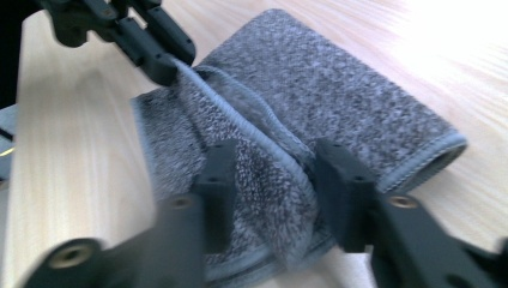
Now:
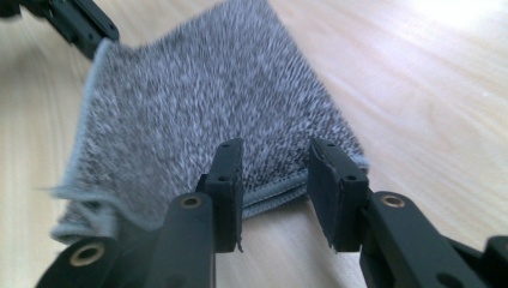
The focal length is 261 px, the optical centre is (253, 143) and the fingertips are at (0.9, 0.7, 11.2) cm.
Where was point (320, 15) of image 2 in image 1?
[339, 24]
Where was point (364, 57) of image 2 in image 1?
[383, 64]
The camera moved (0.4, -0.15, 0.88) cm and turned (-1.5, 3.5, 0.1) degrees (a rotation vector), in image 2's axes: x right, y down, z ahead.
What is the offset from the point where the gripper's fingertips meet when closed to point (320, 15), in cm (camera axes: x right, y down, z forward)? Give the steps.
Match in image 1: (339, 24)
Lens distortion: small
Without the rotation = (339, 24) rotated by (1.5, -3.5, -0.1) degrees = (322, 18)
Parallax in y = 18 - 15 = 3 px, too small to triangulate
Depth: about 21.1 cm
Right of the camera: about 5.4 cm
Down from the camera: about -10.5 cm
From the fingertips = (right, down, depth) - fingertips = (5.4, -10.5, 21.1) - (0.9, 0.7, 11.2) = (4.5, -11.2, 9.9) cm
Between the fingers? no
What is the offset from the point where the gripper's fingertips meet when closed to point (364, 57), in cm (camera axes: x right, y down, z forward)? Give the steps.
Match in image 1: (383, 64)
Lens distortion: small
Without the rotation = (383, 64) rotated by (1.5, -3.5, -0.1) degrees = (364, 59)
Parallax in y = 59 - 57 = 2 px, too small to triangulate
Depth: about 17.4 cm
Right of the camera = (x - centre x) * depth / focal length = (364 - 253) * 17.4 / 261 = 7.4 cm
Down from the camera = (y - centre y) * depth / focal length = (57 - 143) * 17.4 / 261 = -5.7 cm
From the fingertips = (right, down, depth) - fingertips = (7.4, -5.7, 17.4) - (0.9, 0.7, 11.2) = (6.5, -6.4, 6.2) cm
Between the fingers? no
